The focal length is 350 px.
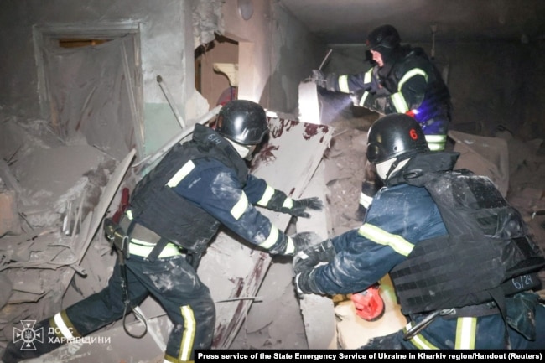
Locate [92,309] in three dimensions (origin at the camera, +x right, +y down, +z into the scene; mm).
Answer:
(-1411, 1007, 2744)

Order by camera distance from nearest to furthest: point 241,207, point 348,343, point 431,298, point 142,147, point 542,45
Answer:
point 431,298 < point 241,207 < point 348,343 < point 142,147 < point 542,45

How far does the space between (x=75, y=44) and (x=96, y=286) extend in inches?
136

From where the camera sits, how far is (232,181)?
7.87 feet

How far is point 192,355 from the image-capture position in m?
2.46

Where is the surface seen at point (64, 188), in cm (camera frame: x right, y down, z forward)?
(-237, 8, 398)

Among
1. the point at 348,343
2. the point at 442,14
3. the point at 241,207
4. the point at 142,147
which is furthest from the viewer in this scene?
the point at 442,14

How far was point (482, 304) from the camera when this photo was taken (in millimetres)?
1873

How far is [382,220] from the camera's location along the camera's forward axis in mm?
1870

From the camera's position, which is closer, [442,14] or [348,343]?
[348,343]

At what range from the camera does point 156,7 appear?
3.84m

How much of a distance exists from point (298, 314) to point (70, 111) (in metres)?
3.78

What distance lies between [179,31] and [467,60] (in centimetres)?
866

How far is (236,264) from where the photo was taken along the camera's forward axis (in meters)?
3.19

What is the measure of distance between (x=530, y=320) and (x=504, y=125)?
30.8ft

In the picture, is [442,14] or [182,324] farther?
[442,14]

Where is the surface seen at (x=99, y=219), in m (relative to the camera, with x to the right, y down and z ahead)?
(-1.75, 0.38, 3.53)

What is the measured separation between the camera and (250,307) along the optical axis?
3338 mm

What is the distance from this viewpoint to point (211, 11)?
157 inches

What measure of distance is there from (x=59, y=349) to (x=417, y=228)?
287cm

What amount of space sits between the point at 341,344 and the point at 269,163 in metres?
1.86

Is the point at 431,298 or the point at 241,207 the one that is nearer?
the point at 431,298

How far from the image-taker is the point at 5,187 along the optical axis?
385 cm
